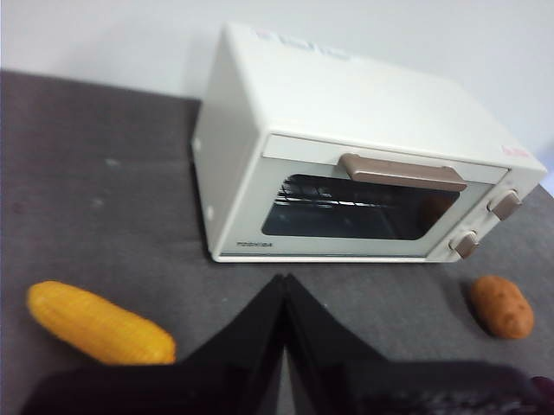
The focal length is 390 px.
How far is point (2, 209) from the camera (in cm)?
41.5
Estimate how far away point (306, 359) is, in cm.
8.2
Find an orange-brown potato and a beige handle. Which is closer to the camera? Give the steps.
Orange-brown potato: at (500, 304), depth ≈ 51.0 cm
Beige handle: at (370, 170), depth ≈ 34.4 cm
Compare the depths: 34.4 < 51.0
Closer to the camera: beige handle
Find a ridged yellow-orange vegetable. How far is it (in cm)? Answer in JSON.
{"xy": [110, 333], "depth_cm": 32.3}
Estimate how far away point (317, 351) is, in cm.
8.2
